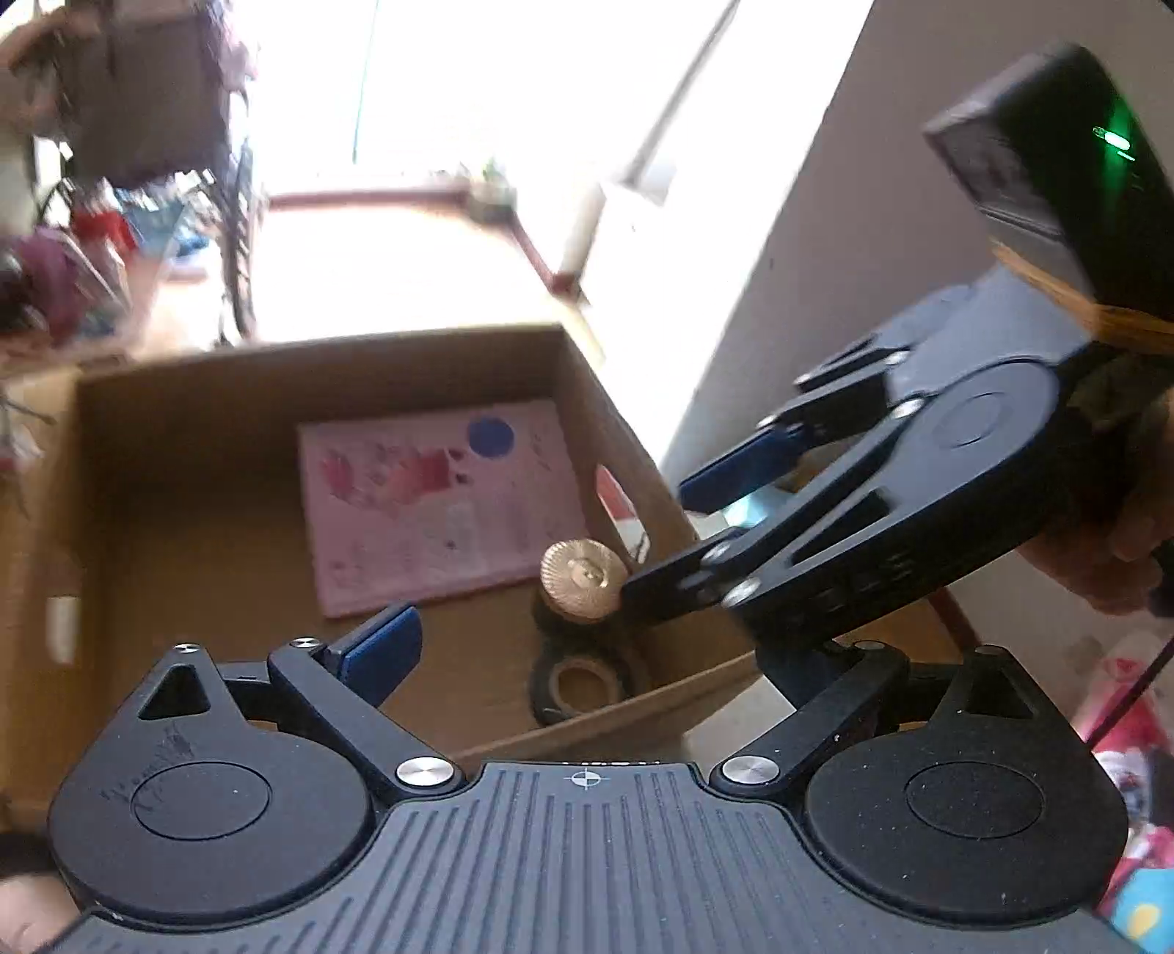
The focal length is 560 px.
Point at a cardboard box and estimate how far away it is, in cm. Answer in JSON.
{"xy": [161, 488], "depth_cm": 32.1}
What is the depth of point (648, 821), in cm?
5.3
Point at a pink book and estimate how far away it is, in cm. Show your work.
Location: (446, 501)
Opposite edges: (428, 413), (456, 594)
Span in pixels = sqrt((456 - 428)**2 + (594 - 413)**2) = 183 px
Real span ~ 12.7 cm
Depth = focal length * real span / span in pixels = 560 * 12.7 / 183 = 38.9 cm
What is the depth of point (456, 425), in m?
0.385
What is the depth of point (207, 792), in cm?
4.8
